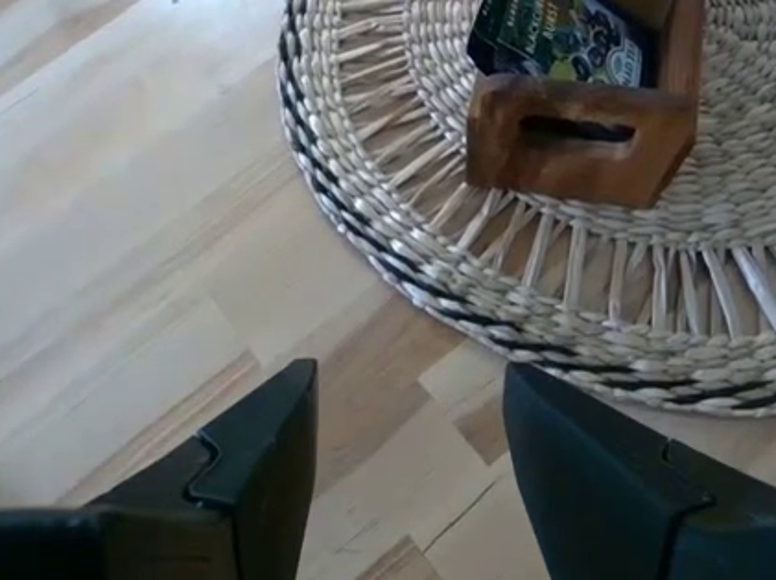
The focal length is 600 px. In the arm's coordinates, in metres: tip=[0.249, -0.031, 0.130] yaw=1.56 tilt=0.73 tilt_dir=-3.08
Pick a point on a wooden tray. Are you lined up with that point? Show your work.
Wooden tray: at (583, 118)
Going straight down, the gripper lands at: (418, 463)
Offset right in the image ≈ 0.063 m
Offset up in the image ≈ 0.113 m
Image right, in the arm's axes = (cos(yaw), sin(yaw)) = (cos(1.56), sin(1.56)) = (0.011, 1.000)
Image up, in the arm's axes = (-sin(yaw), cos(yaw)) = (-1.000, 0.011)
Move = offset right × image right + offset up × image up = 0.063 × (0.011, 1.000) + 0.113 × (-1.000, 0.011) = (-0.112, 0.064) m
Goal = tip + move = (0.249, -0.031) + (-0.112, 0.064) = (0.137, 0.033) m
Distance to move = √((-0.112)² + 0.064²) = 0.129 m
Lined up (within 0.02 m)? 0.129 ≥ 0.02, so no
